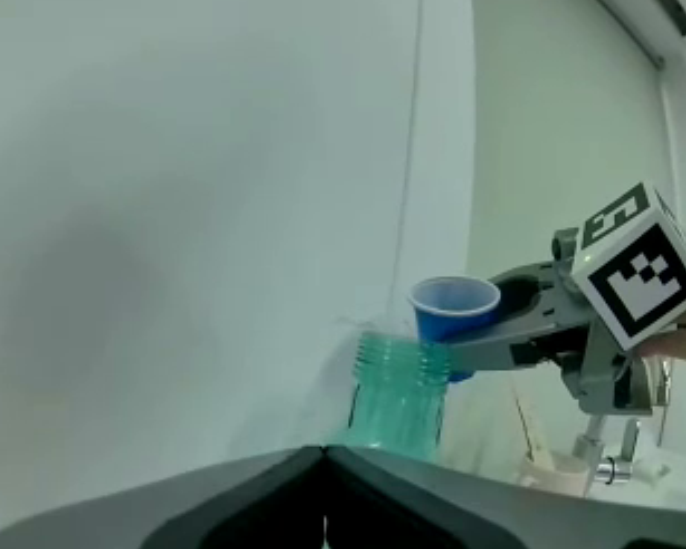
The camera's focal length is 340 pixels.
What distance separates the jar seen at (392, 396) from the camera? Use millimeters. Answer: 195 mm.
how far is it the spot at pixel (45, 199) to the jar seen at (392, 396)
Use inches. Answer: 12.5 in.
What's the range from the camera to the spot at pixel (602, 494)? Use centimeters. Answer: 41.7 cm.
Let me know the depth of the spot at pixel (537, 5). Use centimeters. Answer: 80.8 cm.
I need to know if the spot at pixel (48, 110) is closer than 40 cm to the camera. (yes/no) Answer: Yes.
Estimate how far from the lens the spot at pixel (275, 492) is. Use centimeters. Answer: 7.6 cm.
